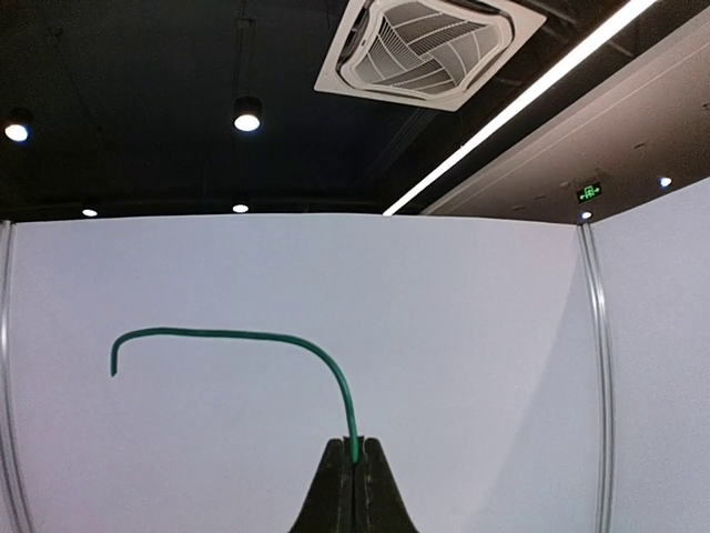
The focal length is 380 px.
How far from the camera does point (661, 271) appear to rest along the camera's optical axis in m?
0.621

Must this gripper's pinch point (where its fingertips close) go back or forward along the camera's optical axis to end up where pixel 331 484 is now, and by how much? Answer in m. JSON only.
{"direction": "back", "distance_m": 0.024}

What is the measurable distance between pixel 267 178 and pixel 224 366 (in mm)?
3376

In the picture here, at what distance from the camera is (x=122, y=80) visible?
246.5cm

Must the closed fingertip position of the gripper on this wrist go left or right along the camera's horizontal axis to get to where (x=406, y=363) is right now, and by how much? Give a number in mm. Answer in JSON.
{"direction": "right", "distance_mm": 90}

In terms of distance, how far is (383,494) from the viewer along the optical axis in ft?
0.214

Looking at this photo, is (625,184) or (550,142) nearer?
(550,142)

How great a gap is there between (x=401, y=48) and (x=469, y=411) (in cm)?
163.5

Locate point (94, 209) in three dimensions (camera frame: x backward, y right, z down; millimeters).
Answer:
(-3106, -2518, -512)

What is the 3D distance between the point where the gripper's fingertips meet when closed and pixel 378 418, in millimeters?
518

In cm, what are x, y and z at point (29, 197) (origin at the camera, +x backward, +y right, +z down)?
(-289.4, -333.5, -66.7)

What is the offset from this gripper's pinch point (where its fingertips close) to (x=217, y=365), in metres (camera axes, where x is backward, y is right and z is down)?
(-0.423, -0.196, 0.101)

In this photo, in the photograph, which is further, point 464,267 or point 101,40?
point 101,40

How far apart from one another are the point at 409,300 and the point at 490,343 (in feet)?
0.616

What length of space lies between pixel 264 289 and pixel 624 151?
328.6 centimetres

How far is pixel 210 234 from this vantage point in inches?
21.71

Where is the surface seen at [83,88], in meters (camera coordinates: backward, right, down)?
(-2.405, -2.256, -1.458)

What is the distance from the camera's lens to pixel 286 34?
93.88 inches

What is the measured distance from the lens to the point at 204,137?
347.7 cm

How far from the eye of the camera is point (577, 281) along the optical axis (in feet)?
2.558

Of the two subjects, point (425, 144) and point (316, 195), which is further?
point (316, 195)

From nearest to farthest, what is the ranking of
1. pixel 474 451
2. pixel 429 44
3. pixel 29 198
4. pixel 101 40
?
1. pixel 474 451
2. pixel 429 44
3. pixel 101 40
4. pixel 29 198

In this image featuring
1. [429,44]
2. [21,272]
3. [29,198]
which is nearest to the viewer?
[21,272]

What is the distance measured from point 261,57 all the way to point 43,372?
2.772 metres

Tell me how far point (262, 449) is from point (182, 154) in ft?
11.865

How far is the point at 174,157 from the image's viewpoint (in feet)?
11.275

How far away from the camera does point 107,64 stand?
225.9 centimetres
